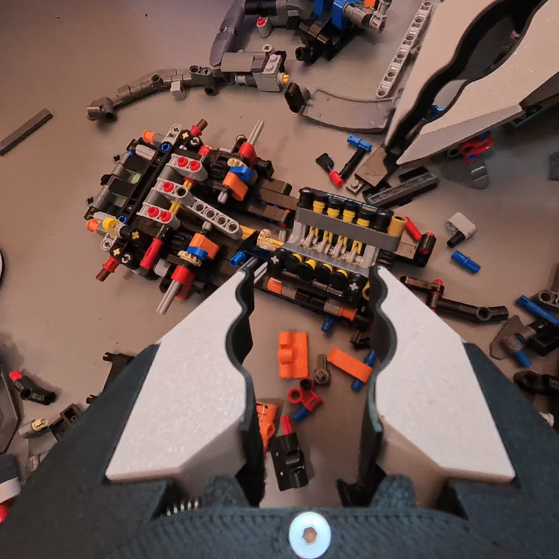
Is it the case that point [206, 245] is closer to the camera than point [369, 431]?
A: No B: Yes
A
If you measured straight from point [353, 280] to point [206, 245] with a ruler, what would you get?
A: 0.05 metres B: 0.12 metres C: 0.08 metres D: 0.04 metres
C
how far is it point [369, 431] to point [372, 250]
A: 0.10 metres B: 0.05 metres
A
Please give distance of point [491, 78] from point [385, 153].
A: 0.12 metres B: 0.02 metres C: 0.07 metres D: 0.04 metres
C
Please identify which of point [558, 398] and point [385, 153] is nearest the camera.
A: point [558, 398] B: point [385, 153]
A
